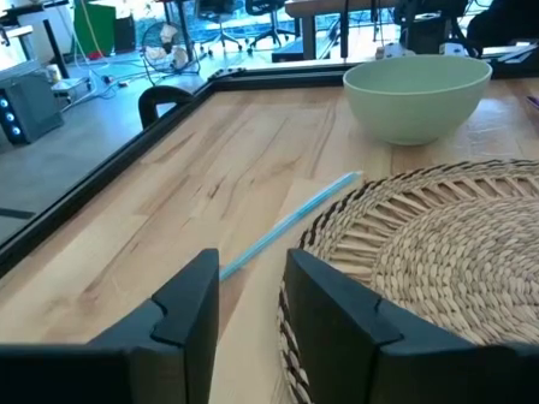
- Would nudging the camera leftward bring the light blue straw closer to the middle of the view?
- no
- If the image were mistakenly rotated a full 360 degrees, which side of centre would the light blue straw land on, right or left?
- right
